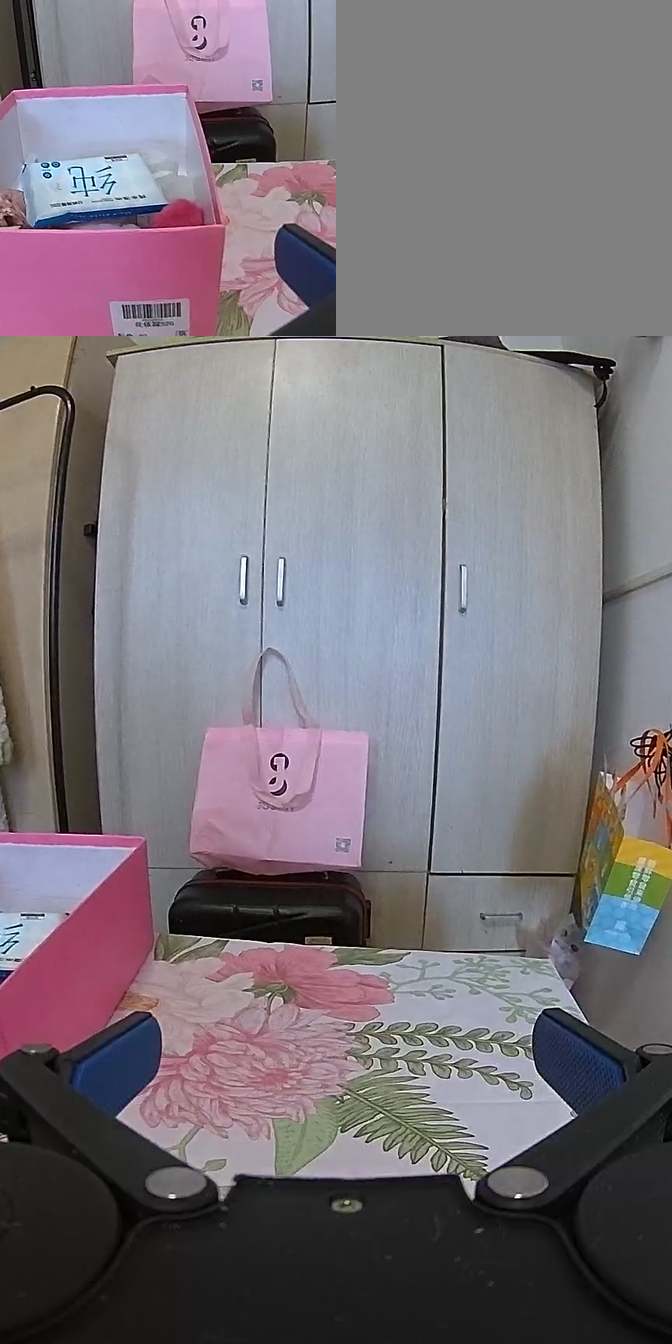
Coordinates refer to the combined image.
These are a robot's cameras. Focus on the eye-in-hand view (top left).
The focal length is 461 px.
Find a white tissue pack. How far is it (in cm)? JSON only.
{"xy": [92, 190], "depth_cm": 39.5}
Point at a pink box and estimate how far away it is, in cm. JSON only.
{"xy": [56, 277], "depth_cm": 26.6}
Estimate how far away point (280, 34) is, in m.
1.126
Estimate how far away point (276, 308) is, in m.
0.321
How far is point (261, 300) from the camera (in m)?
0.332
